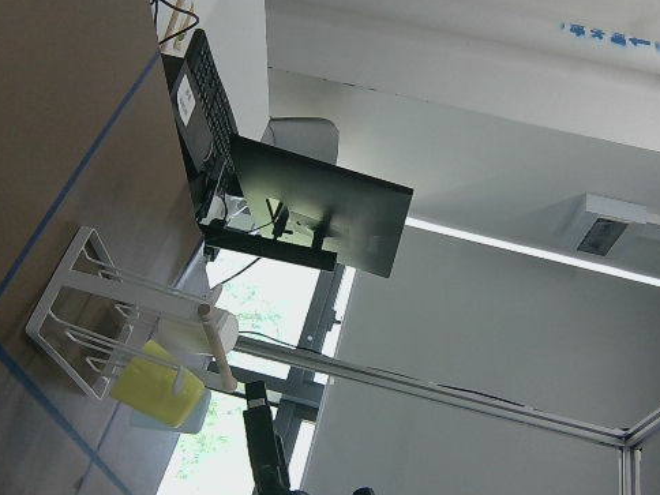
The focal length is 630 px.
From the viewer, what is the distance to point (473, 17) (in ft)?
7.91

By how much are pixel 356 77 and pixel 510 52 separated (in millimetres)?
622

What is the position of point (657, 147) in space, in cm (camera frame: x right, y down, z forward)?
(117.5, -35.7, 226.4)

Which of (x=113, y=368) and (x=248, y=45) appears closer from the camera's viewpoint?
(x=113, y=368)

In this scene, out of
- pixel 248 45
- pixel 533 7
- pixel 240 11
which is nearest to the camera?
pixel 240 11

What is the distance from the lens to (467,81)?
7.871ft

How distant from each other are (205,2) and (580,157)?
1.71m

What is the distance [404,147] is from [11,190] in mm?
2148

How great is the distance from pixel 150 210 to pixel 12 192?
0.31 m

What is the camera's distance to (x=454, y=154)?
8.357 ft

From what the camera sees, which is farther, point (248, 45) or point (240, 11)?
point (248, 45)

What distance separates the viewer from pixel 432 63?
2.44m

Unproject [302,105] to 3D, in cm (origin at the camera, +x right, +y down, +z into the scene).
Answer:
(-11.2, -57.0, 254.1)

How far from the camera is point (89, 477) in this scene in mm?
887

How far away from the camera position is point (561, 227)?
2.75 m

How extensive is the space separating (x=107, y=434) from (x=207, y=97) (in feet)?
2.12

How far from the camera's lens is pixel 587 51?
7.785ft

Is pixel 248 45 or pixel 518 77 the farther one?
pixel 518 77

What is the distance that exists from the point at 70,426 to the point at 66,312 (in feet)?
0.57

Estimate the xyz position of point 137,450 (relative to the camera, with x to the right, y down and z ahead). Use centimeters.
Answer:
(-32.1, 33.8, 106.1)

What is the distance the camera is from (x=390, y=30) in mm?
2510

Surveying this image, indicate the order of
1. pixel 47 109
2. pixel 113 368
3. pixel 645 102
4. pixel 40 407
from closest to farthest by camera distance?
pixel 47 109 → pixel 40 407 → pixel 113 368 → pixel 645 102

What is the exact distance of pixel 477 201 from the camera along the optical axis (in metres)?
2.76
